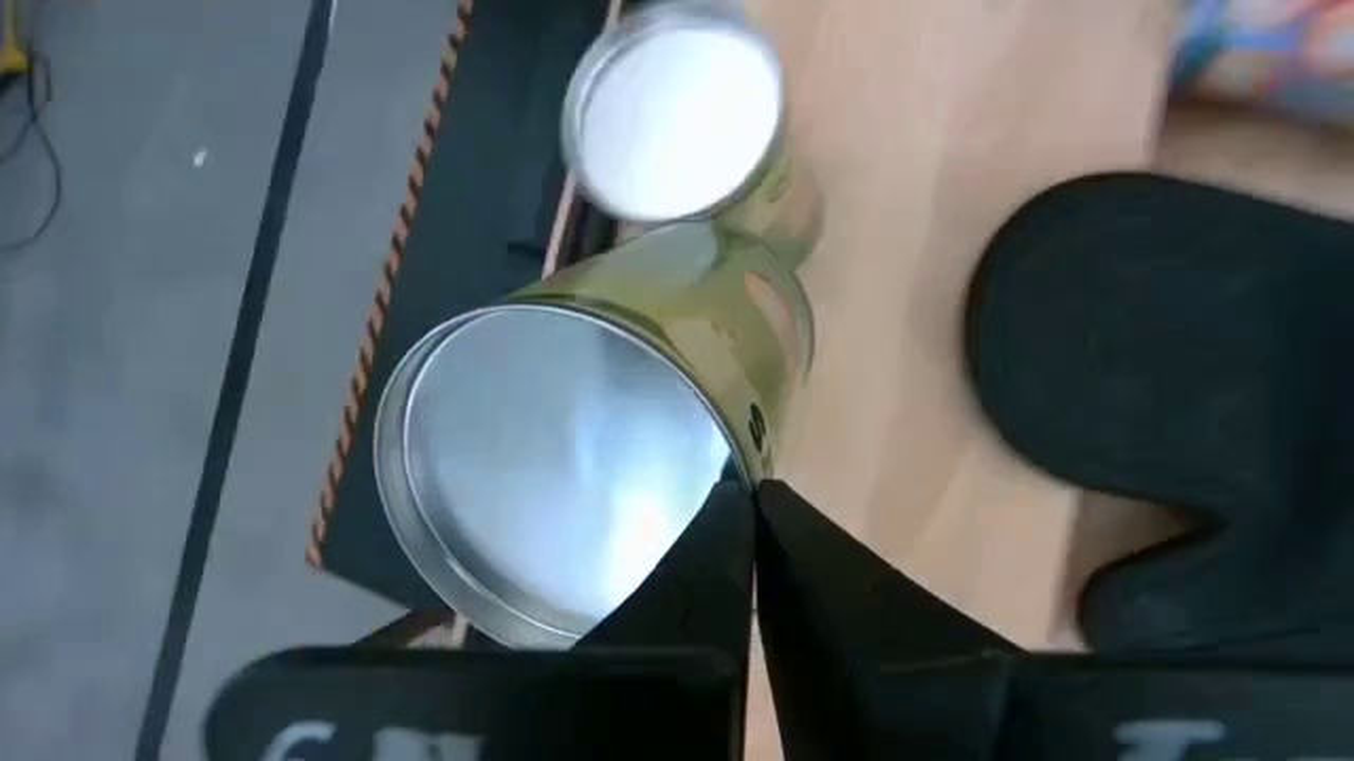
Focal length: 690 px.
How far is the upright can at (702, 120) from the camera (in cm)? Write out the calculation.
True size ≈ 6.9 cm
Edges: (569, 83), (789, 145)
Size in the image = √((789 - 569)² + (145 - 83)²) = 229 px
Depth = focal length × true size / size in the image = 690 × 6.9 / 229 = 20.8 cm
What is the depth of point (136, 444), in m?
1.466
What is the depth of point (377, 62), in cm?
135.1
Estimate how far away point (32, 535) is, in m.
1.537
